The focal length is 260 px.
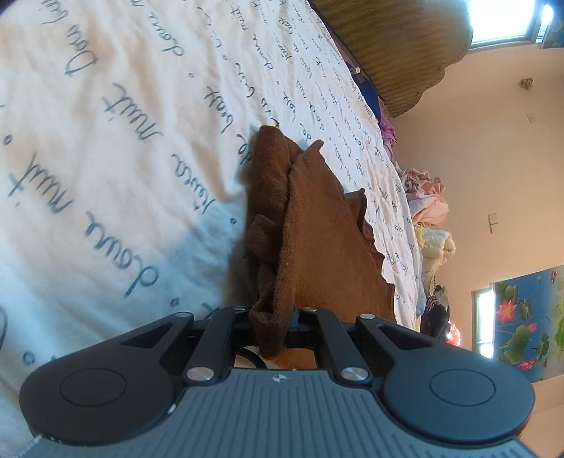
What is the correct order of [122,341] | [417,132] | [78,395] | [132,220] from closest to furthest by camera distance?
[78,395] → [122,341] → [132,220] → [417,132]

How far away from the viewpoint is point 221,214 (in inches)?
6.68

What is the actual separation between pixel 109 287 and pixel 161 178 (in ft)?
0.219

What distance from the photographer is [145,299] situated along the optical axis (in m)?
0.118

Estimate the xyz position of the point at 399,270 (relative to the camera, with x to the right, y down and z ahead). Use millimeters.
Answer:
(322, 88, 636)

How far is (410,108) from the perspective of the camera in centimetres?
188.0

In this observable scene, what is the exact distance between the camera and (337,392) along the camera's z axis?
0.054 m

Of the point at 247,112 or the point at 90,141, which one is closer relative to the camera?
the point at 90,141

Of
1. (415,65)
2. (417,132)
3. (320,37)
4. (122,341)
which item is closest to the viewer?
(122,341)

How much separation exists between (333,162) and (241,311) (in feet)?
1.062

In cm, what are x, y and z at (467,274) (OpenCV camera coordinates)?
(169.5, 33.7, 188.4)

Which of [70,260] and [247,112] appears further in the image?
[247,112]

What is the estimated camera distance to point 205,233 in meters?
0.156

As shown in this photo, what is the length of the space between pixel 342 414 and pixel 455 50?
1869mm

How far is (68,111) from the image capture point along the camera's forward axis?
89 mm

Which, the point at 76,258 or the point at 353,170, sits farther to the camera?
the point at 353,170

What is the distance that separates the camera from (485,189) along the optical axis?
173.4cm

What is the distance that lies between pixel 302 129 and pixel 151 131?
0.221 m

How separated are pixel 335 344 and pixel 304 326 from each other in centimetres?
3.0

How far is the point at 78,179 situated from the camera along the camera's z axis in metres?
0.095

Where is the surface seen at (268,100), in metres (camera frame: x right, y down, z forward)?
(-0.009, -0.139, 0.243)

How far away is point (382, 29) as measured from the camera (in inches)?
35.51

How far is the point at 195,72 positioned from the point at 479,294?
2.597 meters
